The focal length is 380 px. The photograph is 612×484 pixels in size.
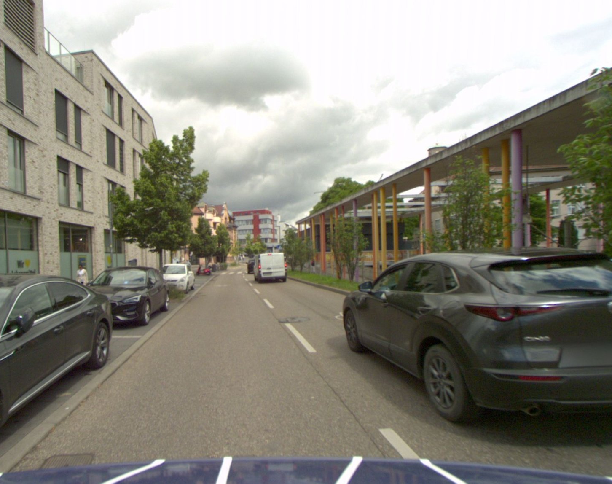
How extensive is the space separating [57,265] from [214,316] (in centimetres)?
1117

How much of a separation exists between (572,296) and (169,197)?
13.1 meters

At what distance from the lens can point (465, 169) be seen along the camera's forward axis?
34.3 ft

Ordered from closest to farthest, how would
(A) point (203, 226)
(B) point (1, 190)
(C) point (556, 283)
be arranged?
(C) point (556, 283) < (B) point (1, 190) < (A) point (203, 226)

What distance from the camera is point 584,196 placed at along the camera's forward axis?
21.6 feet

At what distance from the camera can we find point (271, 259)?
78.8 ft

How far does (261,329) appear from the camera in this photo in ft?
26.7

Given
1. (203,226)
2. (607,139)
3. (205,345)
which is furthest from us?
(203,226)

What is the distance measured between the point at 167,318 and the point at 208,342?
12.1 ft

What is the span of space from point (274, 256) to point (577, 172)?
740 inches

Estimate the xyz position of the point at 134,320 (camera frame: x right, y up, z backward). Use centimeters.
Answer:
(-394, -177, -803)

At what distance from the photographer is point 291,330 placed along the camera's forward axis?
8141mm

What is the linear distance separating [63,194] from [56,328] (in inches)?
716

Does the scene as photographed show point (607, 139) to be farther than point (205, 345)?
No

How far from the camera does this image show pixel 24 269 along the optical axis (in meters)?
14.2

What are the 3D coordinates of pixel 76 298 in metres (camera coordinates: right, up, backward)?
(-3.18, -0.77, -4.72)

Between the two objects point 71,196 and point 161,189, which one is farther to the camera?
point 71,196

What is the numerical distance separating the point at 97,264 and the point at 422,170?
18779 millimetres

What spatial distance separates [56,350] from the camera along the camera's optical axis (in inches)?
145

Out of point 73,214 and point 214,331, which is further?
point 73,214

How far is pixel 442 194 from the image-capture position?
34.4 ft

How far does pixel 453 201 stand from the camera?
9813 millimetres

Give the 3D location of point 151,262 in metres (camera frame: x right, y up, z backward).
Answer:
(-13.66, -1.70, -31.26)
